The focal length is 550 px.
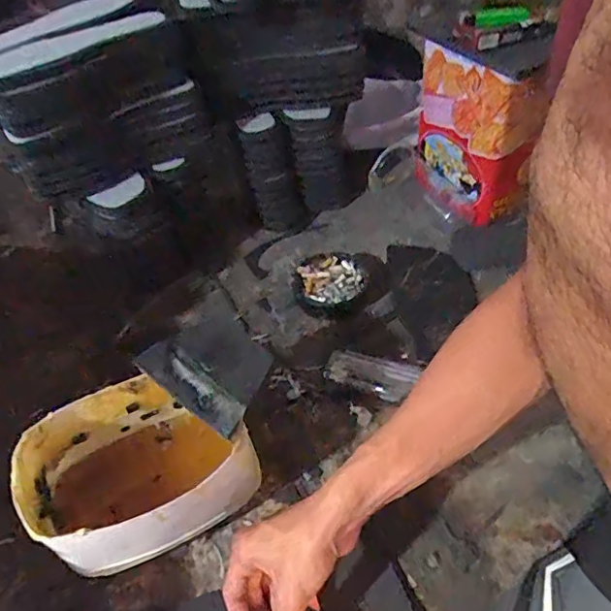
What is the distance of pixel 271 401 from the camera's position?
63.0 centimetres

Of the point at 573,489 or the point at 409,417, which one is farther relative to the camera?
the point at 573,489

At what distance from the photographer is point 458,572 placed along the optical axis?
490mm

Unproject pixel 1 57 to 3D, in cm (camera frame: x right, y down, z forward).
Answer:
(-33.0, -26.9, 59.6)

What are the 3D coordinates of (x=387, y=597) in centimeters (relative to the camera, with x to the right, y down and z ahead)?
(7.1, 25.2, 47.3)

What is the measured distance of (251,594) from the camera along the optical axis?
1.518 feet

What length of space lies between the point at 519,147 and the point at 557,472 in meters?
0.431

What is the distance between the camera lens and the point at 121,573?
0.503 m

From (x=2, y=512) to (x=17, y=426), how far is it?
3.37 inches

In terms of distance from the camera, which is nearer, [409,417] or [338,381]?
[409,417]

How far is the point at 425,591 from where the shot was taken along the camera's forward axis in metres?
0.481

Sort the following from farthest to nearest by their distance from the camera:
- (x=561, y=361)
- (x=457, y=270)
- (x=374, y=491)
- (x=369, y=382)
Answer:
1. (x=457, y=270)
2. (x=369, y=382)
3. (x=374, y=491)
4. (x=561, y=361)

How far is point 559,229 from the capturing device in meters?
0.171

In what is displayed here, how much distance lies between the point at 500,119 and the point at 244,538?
577mm

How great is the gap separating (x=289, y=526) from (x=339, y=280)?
37.0 cm

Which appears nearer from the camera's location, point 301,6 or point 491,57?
point 491,57

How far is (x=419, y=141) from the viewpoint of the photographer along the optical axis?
854 millimetres

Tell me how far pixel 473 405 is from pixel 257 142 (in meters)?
0.503

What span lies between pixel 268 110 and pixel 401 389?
1.378 ft

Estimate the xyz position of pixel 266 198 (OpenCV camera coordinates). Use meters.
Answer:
(-0.060, -0.165, 0.842)

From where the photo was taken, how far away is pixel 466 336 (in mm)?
430

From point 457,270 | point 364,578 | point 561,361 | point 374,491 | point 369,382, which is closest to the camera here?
point 561,361

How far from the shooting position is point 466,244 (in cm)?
77.4
